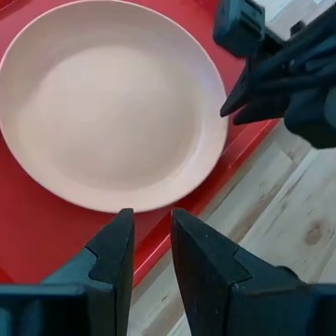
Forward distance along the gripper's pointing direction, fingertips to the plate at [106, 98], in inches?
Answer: 10.4 in
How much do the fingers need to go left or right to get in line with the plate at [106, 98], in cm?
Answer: 3.6 cm left
